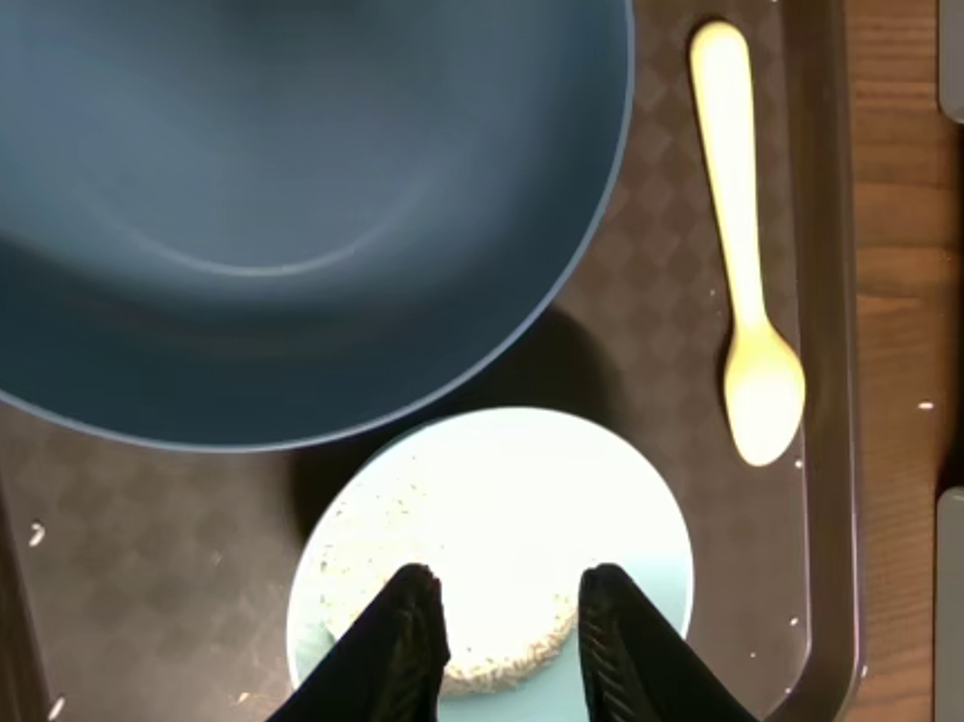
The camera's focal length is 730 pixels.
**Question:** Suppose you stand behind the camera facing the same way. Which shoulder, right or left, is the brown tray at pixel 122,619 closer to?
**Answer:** left

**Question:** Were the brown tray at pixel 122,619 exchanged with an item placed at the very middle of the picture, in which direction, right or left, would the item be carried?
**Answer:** left

